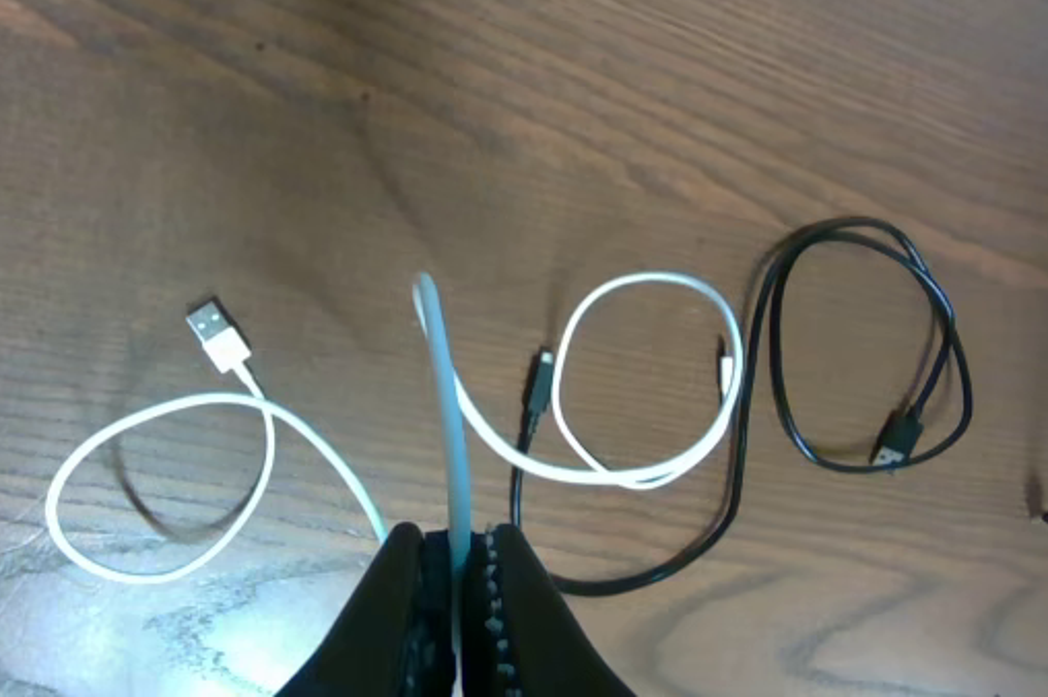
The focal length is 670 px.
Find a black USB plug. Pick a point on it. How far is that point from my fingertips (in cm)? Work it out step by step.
Where the fingertips would meet: at (452, 564), depth ~ 9.5 cm
Black USB plug: at (896, 442), depth ~ 37.2 cm
Forward = object depth - fingertip depth = 37.2 - 9.5 = 27.7 cm
Right of the fingertips ~ 24.6 cm
Down from the fingertips ~ 3.1 cm
Distance = sqrt(forward**2 + right**2 + down**2) = sqrt(27.7**2 + 24.6**2 + 3.1**2) = 37.2 cm
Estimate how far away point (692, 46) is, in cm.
34.0
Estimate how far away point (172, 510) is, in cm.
25.8
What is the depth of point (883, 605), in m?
0.37
